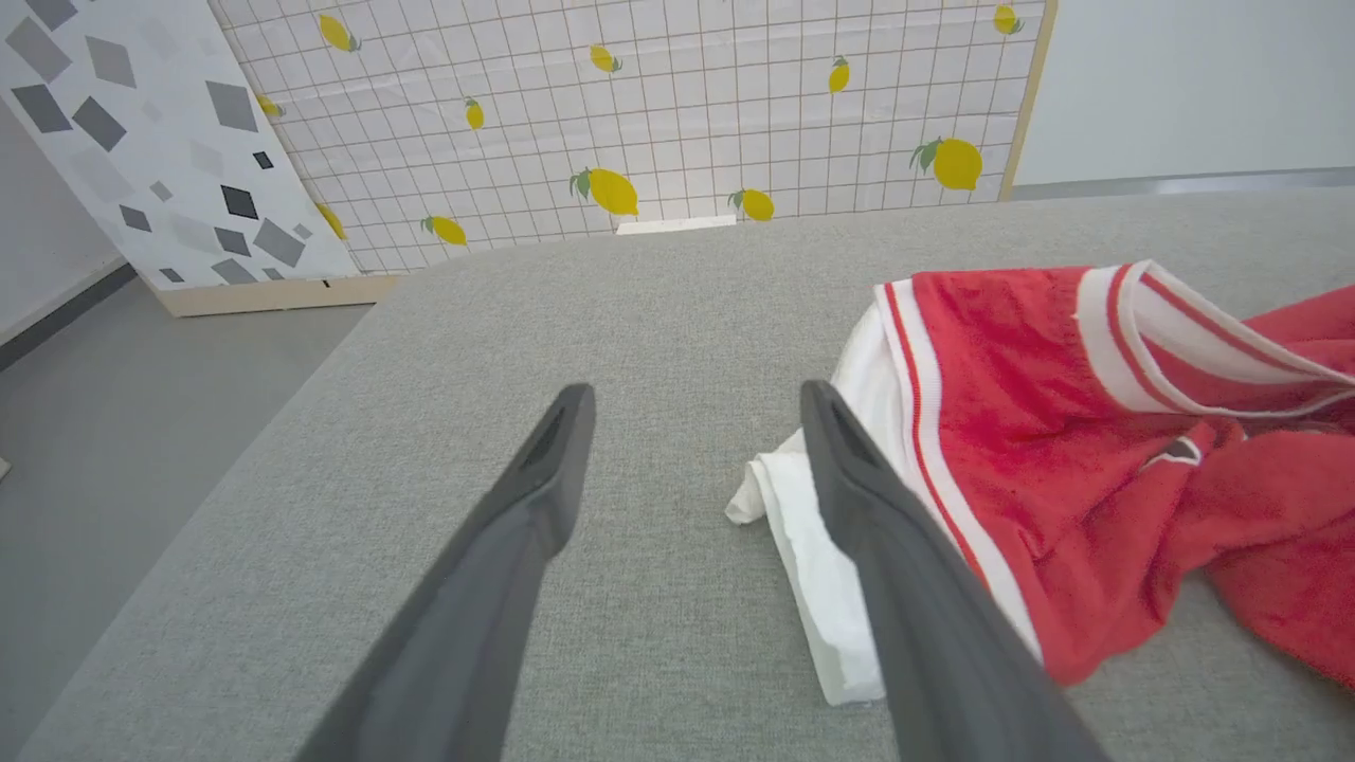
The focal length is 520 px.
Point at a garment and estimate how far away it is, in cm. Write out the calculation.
Pixel: (1113, 430)
Edges: (1093, 269), (1093, 670)
Apparent span = 670 − 269 = 401 px
Real span ≈ 13.8 cm
Distance = focal length × real span ÷ apparent span = 520 × 13.8 ÷ 401 = 17.9 cm
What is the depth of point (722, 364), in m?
0.288
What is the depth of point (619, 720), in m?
0.171
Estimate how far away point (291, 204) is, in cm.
99.8
